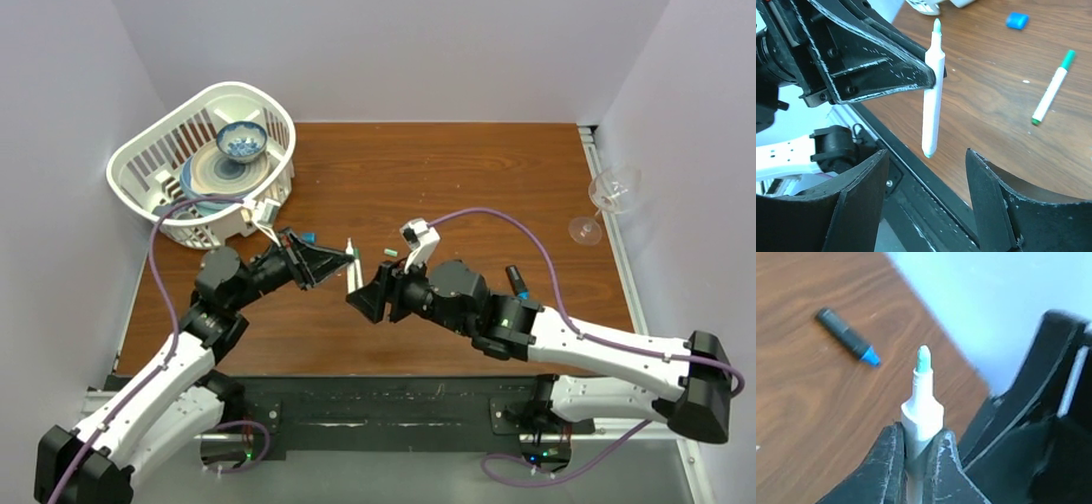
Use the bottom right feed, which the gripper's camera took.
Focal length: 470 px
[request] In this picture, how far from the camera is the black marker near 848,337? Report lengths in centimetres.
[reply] Maybe 56.9 centimetres.
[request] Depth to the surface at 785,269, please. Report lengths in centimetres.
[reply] About 56.9 centimetres from the camera.
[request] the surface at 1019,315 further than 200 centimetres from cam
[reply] Nope
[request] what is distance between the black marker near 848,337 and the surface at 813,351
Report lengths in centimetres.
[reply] That's roughly 5.3 centimetres.
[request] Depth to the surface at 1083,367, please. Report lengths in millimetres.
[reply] The surface at 1083,367 sits about 220 millimetres away.
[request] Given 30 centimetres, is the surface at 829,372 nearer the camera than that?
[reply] Nope
